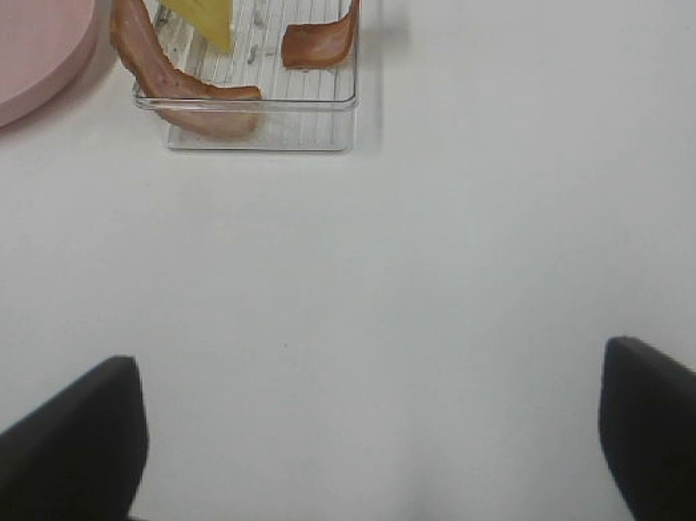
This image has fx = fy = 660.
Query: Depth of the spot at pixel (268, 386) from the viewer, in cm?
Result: Maybe 34.6 centimeters.
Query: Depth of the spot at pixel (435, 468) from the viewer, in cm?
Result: Maybe 32.4 centimeters.
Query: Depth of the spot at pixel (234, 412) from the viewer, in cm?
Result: Maybe 33.9 centimeters.
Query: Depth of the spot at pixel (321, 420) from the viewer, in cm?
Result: Maybe 33.6 centimeters.
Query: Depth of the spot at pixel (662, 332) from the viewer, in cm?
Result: Maybe 35.8 centimeters.
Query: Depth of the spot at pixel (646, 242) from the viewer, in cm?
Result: Maybe 38.7 centimeters.
